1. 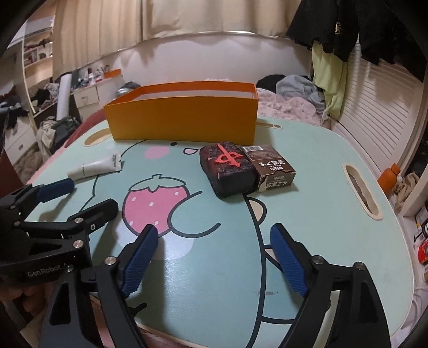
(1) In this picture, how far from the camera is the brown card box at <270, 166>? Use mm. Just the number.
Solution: 148
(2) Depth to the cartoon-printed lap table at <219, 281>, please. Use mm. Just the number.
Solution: 94
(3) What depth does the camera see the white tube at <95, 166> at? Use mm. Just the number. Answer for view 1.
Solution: 170
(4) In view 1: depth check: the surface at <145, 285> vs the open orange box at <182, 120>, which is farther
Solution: open orange box at <182, 120>
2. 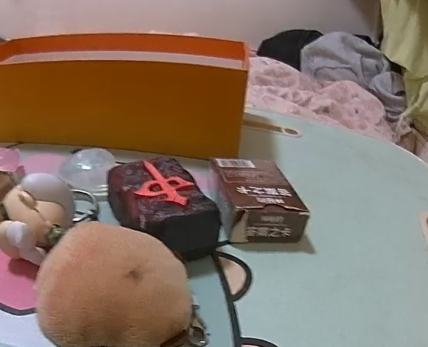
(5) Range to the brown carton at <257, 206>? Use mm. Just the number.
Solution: 170
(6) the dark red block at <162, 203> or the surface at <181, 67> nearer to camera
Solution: dark red block at <162, 203>
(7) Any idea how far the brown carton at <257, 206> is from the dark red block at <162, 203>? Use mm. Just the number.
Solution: 46
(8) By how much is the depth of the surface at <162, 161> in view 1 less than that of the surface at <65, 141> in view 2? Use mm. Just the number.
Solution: 61
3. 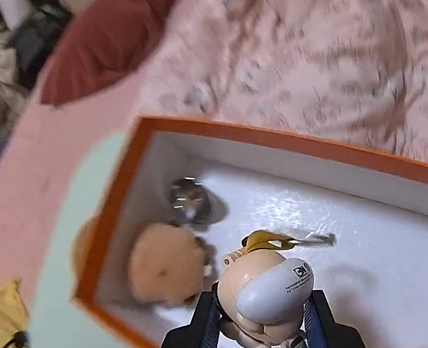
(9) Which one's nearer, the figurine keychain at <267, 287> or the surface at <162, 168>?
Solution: figurine keychain at <267, 287>
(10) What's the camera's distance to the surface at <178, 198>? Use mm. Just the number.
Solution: 221
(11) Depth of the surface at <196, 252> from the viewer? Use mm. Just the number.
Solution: 203
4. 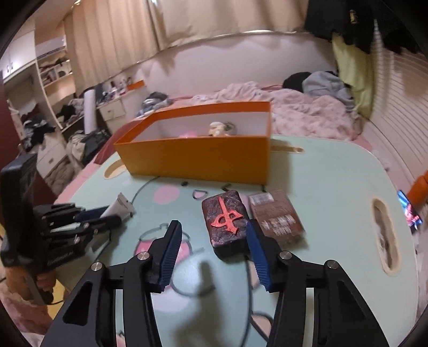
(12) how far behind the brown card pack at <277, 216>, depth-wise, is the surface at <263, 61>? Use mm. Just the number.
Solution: 920
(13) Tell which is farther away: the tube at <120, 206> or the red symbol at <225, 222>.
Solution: tube
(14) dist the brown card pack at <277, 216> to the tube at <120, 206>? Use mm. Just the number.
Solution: 182
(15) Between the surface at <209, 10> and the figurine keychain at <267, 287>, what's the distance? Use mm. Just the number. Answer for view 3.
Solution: 621
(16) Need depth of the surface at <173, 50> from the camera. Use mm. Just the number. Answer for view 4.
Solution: 1139
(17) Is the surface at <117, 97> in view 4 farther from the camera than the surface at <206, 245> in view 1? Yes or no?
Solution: Yes
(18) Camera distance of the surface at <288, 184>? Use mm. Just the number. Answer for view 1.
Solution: 154
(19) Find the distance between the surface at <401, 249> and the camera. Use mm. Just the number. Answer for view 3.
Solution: 158
